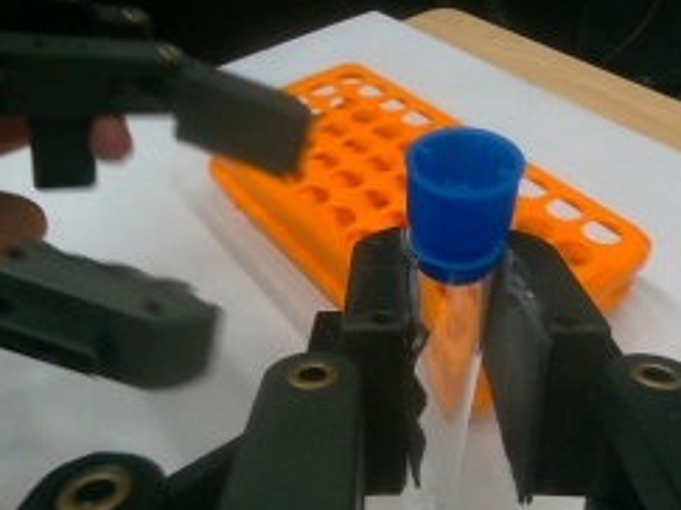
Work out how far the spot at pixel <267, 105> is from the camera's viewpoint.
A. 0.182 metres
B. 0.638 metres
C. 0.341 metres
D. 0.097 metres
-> A. 0.182 metres
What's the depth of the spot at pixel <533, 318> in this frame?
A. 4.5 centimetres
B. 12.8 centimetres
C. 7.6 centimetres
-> C. 7.6 centimetres
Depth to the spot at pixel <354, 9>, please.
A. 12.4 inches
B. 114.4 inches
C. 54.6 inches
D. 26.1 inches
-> C. 54.6 inches
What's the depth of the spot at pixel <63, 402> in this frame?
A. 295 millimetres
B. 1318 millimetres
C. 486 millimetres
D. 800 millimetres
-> A. 295 millimetres
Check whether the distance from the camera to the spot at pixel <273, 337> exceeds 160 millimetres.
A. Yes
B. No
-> A. Yes
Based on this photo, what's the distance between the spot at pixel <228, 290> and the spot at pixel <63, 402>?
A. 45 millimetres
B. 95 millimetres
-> B. 95 millimetres
